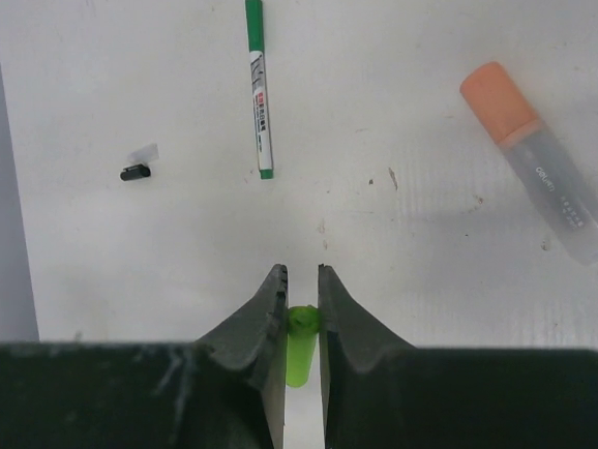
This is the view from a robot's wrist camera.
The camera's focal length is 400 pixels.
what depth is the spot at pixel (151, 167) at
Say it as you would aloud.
Four hundred nineteen millimetres.
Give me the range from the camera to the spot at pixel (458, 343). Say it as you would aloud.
Two hundred fifty-one millimetres.
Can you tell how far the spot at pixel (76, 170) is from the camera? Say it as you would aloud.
Five hundred thirteen millimetres.
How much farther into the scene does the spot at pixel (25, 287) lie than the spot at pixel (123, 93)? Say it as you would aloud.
Two hundred sixty millimetres.
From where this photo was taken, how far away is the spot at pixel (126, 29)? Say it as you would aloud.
Four hundred twenty-three millimetres.
